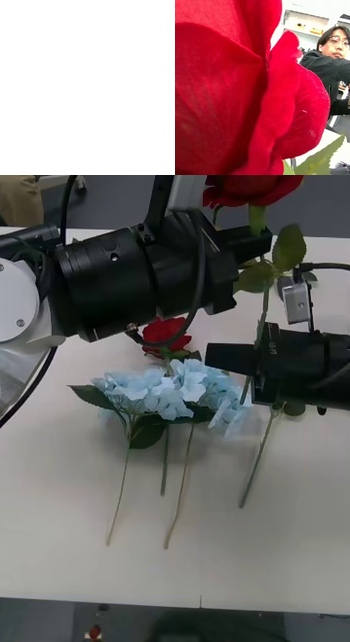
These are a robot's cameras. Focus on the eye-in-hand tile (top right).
### What's the depth of the surface at (x=340, y=127) in this frame?
Looks like 3.08 m.

### What's the depth of the surface at (x=333, y=5) in this frame?
Looks like 4.88 m.

### What's the depth of the surface at (x=301, y=8) in this frame?
Looks like 5.05 m.

